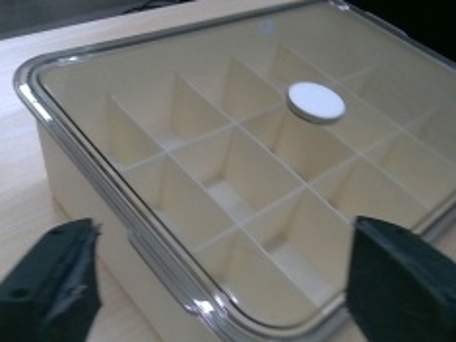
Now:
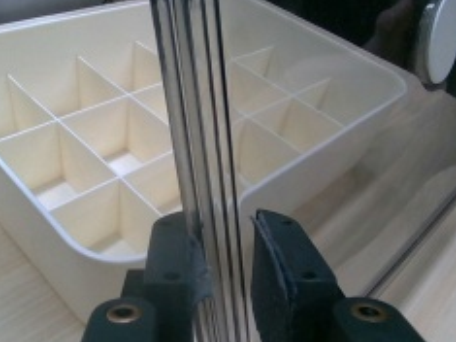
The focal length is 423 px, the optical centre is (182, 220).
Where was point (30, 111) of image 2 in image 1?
[129, 134]
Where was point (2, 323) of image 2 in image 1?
out of view
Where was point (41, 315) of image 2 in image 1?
out of view
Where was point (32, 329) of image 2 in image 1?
out of view
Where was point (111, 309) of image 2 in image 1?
on the gripper
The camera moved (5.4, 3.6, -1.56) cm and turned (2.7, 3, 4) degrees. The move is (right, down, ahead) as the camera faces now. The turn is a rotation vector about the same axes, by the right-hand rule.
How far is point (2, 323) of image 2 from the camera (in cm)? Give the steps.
In image 1: out of view, so can't triangulate
Estimated depth ~ 22.2 cm
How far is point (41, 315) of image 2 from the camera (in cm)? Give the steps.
In image 1: out of view, so can't triangulate
Estimated depth ~ 22.9 cm
